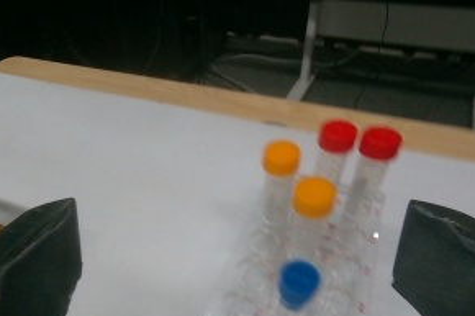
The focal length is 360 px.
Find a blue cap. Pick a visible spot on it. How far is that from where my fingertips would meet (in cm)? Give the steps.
Where the fingertips would meet: pixel (229, 217), depth: about 11.2 cm
Blue cap: pixel (298, 282), depth: about 14.6 cm
Forward = object depth - fingertip depth = 14.6 - 11.2 = 3.4 cm
Right of the fingertips: about 3.1 cm
Down from the fingertips: about 2.9 cm
Straight-line distance = sqrt(forward^2 + right^2 + down^2) = sqrt(3.4^2 + 3.1^2 + 2.9^2) = 5.4 cm
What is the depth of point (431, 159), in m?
0.367
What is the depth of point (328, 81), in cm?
173.6
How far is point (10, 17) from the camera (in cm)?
129.0
